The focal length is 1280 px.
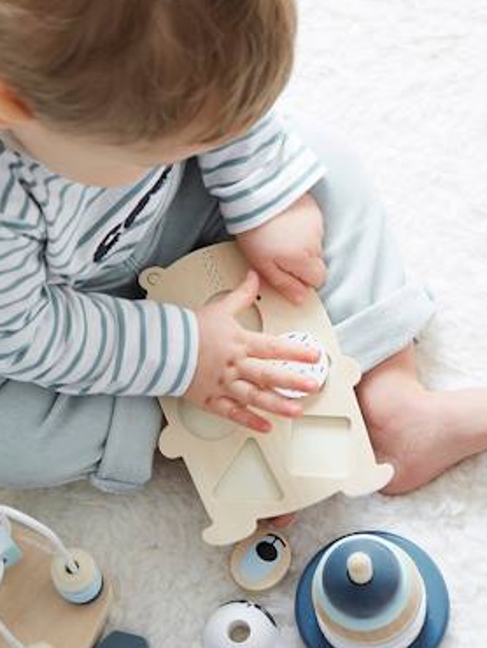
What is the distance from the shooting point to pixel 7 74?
0.61 m

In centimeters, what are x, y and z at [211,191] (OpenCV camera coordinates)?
(-2, -10, 92)

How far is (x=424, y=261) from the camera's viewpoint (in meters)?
1.03

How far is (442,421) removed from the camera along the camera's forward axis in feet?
3.09

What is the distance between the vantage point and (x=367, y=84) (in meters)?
1.08

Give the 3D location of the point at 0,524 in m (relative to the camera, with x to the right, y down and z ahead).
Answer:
(-0.17, 0.14, 0.88)

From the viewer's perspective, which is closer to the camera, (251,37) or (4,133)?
(251,37)

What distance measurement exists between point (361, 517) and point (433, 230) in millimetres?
243

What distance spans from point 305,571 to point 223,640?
0.08 metres

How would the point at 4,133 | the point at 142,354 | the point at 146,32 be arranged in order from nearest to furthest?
the point at 146,32 → the point at 4,133 → the point at 142,354

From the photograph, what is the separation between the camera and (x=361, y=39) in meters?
1.09

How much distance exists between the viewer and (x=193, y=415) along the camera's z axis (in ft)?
3.04

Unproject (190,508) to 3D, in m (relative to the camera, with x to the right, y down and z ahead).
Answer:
(-0.04, 0.14, 0.96)

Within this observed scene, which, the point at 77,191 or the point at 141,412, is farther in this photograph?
the point at 141,412

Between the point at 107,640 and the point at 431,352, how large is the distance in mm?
328

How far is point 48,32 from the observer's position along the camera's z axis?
574 millimetres

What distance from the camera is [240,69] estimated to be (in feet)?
1.97

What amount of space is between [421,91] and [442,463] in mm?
325

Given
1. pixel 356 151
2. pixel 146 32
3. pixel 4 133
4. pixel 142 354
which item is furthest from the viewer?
pixel 356 151

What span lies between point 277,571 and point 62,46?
48 centimetres

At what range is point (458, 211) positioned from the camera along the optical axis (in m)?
1.04

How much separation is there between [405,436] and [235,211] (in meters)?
0.21

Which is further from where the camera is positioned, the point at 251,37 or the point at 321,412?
the point at 321,412
